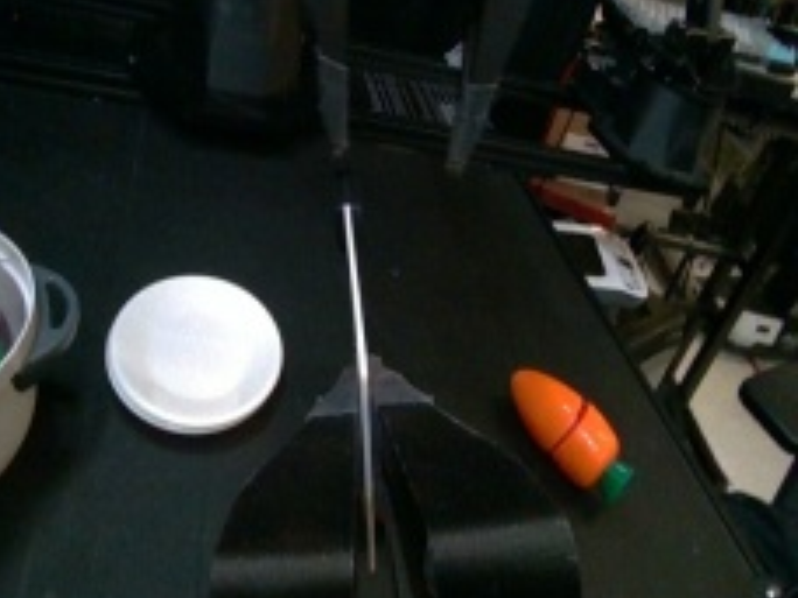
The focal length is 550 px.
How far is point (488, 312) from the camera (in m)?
0.43
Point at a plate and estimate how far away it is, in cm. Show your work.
Pixel: (190, 354)
Endpoints: (106, 354), (281, 354)
Size in pixels = 281 − 106 = 175 px
True size ≈ 10.4 cm
Distance from the camera = focal length × true size ÷ size in pixels = 550 × 10.4 ÷ 175 = 32.7 cm
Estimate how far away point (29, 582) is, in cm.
24.5
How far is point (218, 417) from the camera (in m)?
0.31
